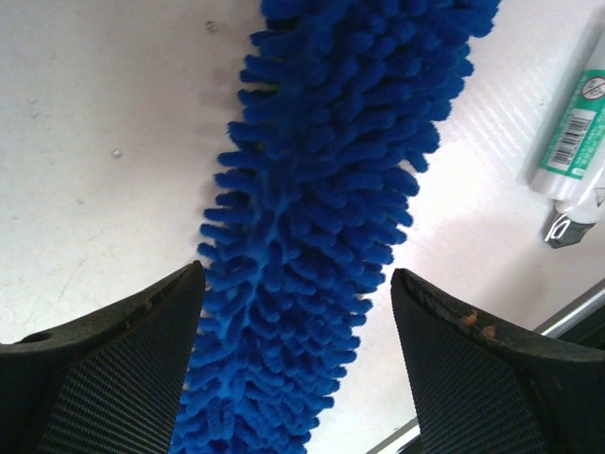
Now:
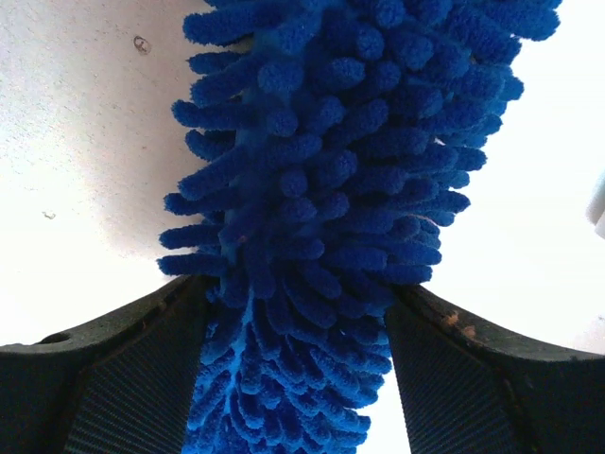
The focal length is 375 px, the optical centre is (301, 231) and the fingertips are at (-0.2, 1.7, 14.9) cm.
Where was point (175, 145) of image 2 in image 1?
[227, 102]
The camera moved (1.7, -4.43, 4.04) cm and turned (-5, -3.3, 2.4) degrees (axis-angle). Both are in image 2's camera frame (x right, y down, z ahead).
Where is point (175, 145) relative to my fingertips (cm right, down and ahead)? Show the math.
Match in image 1: (227, 102)
Lens distortion: small
With the camera's turn undone = (227, 102) rotated by (5, 3.3, -2.4) degrees = (241, 69)
Disparity in y = 69 - 145 = -76 px
Pixels from centre = 69 - 231 = -162 px
Depth = (focal length * move down - pixels from centre * move ahead) / disparity = (375 * (-4.43) - (-162) * 4.04) / (-76) = (-1661.25 - (-654.48)) / (-76) = -1006.77 / (-76) = 13.2 cm
Right of the camera = (x - centre x) * depth / focal length = (175 - 301) * 13.2 / 375 = -4.4 cm
Down from the camera = (y - centre y) * depth / focal length = (145 - 231) * 13.2 / 375 = -3.0 cm
Offset = (right, down, depth) - fingertips = (-4.4, -3.0, 13.2) - (-0.2, 1.7, 14.9) = (-4.2, -4.7, -1.7) cm
Would the fingertips close on that exact spot? no
